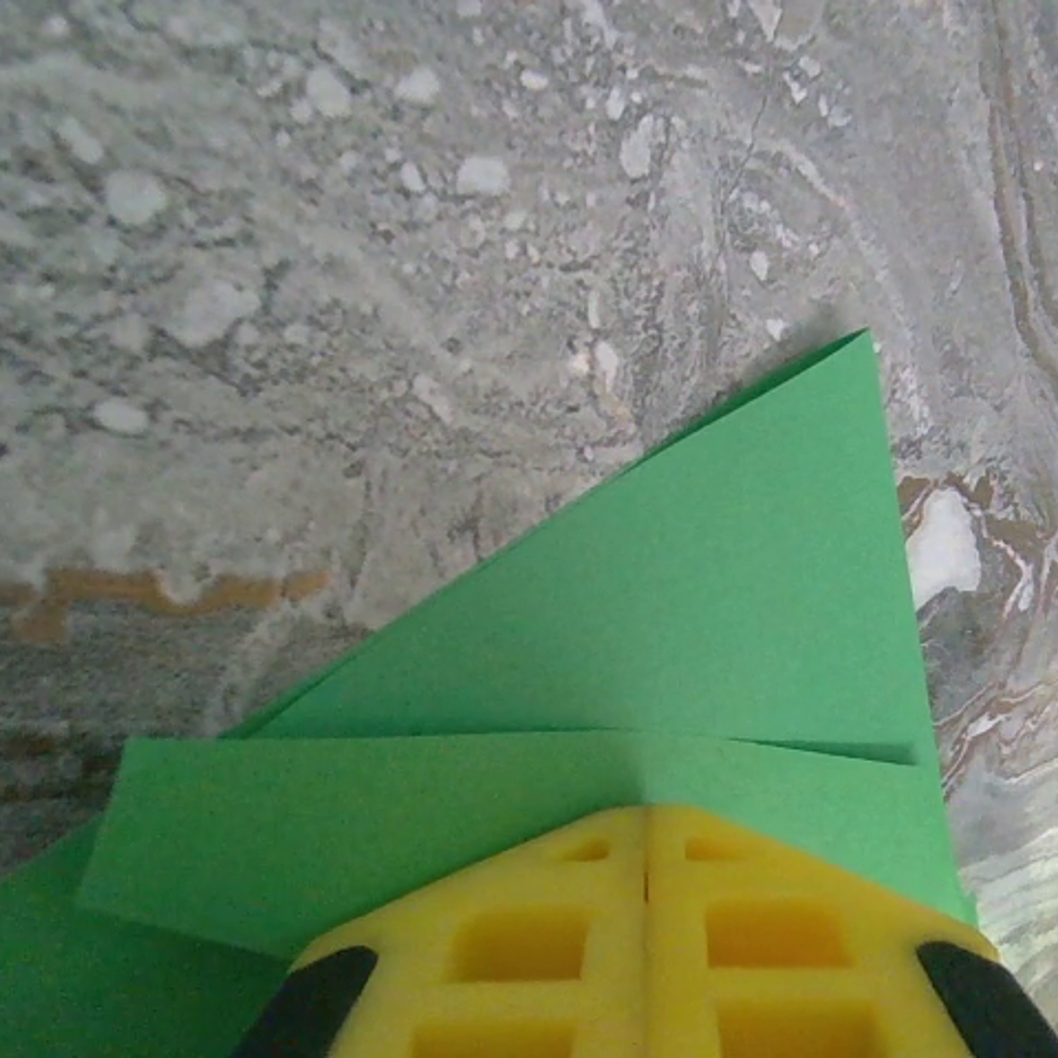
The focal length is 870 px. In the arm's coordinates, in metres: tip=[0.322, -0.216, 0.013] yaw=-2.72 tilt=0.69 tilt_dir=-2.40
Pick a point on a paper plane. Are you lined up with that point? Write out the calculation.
Paper plane: pixel (728, 596)
Where the gripper would land if lowered straight down: (630, 849)
Gap right in the picture ≈ 0.010 m
Gap up in the picture ≈ 0.027 m
Picture right, in the arm's axes = (cos(yaw), sin(yaw)) = (cos(-2.72), sin(-2.72)) = (-0.912, -0.409)
Picture up, in the arm's axes = (-sin(yaw), cos(yaw)) = (0.409, -0.912)
Move = gap right × picture right + gap up × picture up = 0.010 × (-0.912, -0.409) + 0.027 × (0.409, -0.912) = (0.002, -0.029) m
New position = tip + move = (0.322, -0.216) + (0.002, -0.029) = (0.324, -0.245) m
Distance to move = √(0.002² + (-0.029)²) = 0.029 m
Lined up (within 0.02 m)? 0.029 ≥ 0.02, so no
